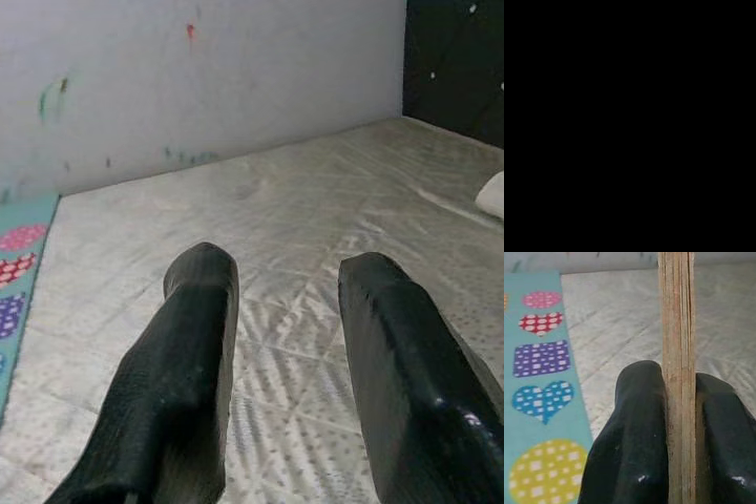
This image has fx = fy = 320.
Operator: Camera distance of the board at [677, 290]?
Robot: Close to 8.3 centimeters.
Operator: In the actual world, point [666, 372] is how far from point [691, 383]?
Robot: Roughly 0.7 centimeters.
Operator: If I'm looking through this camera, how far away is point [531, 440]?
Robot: Somewhere near 58.6 centimeters.
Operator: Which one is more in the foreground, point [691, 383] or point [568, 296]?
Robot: Going with point [691, 383].
